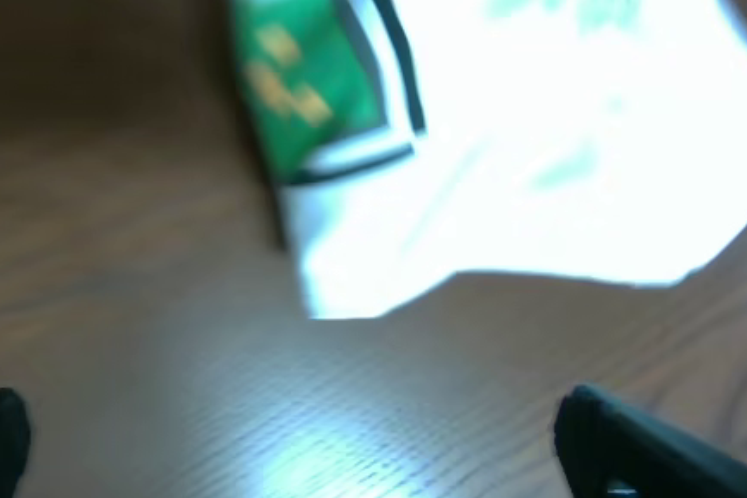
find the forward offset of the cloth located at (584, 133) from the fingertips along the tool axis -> The forward distance from the fingertips along the tool axis to the cloth located at (584, 133) is 18.8 cm.
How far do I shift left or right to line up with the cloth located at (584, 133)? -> For the fingers to line up with the cloth located at (584, 133), the hand should shift 13.9 cm right.
